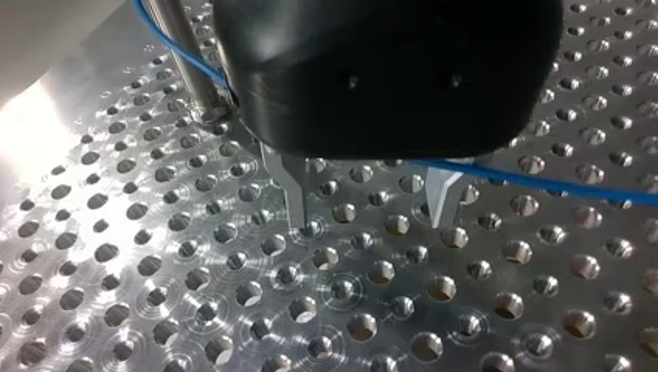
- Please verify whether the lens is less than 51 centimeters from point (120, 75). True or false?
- True
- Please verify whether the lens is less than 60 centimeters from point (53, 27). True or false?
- True
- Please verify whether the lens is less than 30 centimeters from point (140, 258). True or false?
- True
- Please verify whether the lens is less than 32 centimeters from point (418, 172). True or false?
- True
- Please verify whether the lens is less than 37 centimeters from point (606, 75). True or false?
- True
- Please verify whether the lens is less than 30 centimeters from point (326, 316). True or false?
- True
